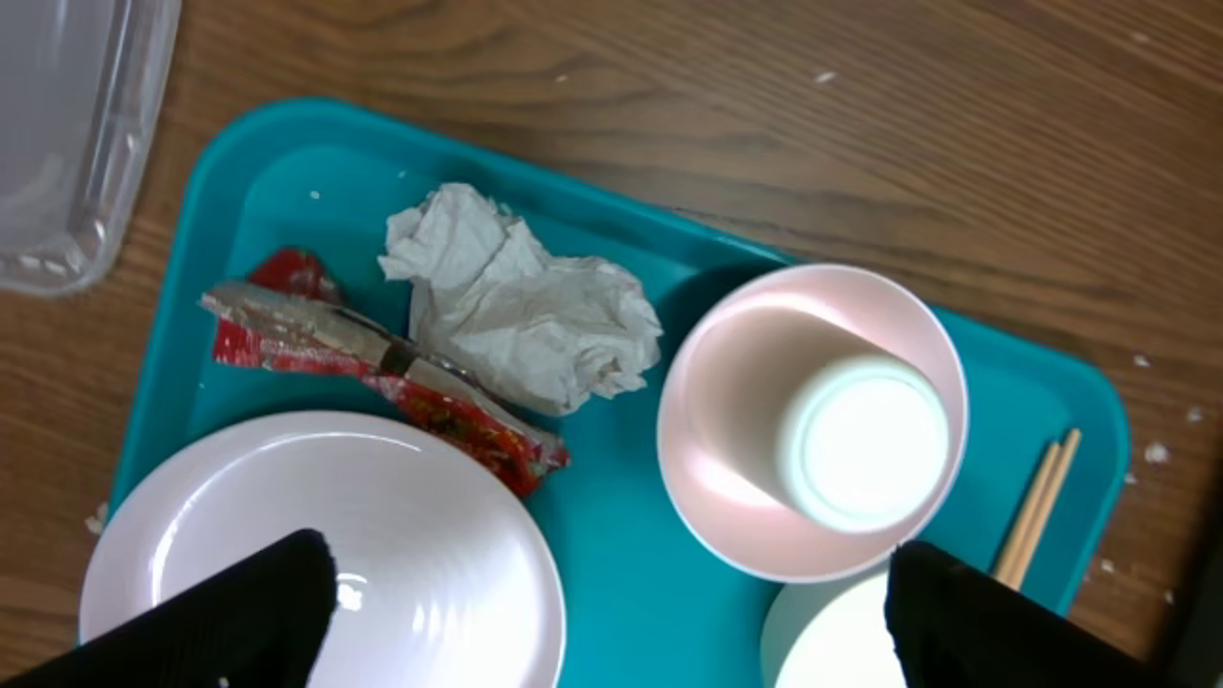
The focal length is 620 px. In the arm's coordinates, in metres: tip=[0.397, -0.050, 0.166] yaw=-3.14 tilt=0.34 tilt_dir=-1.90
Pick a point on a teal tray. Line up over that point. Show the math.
Teal tray: at (316, 165)
Spot straight below the gripper: (569, 396)
Gap right in the picture ≈ -0.097 m
Gap up in the picture ≈ 0.083 m
Picture right, in the arm's axes = (cos(yaw), sin(yaw)) = (cos(-3.14), sin(-3.14)) = (-1.000, -0.002)
Picture up, in the arm's axes = (-sin(yaw), cos(yaw)) = (0.002, -1.000)
Move = gap right × picture right + gap up × picture up = -0.097 × (-1.000, -0.002) + 0.083 × (0.002, -1.000) = (0.097, -0.083) m
New position = tip + move = (0.397, -0.050) + (0.097, -0.083) = (0.494, -0.133) m
Length of the move = √(0.097² + (-0.083)²) = 0.128 m
Already lined up (within 0.02 m)? 0.128 ≥ 0.02, so no
